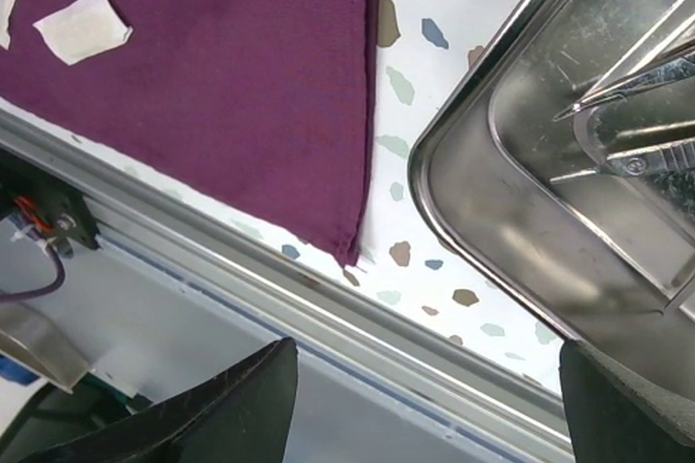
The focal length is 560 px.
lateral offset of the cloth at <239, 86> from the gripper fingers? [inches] left 3.3 in
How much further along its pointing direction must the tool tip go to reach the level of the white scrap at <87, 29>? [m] approx. 0.182 m
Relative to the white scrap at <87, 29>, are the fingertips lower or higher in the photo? lower
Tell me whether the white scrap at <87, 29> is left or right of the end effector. left
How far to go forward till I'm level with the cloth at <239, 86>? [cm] approx. 14.1 cm
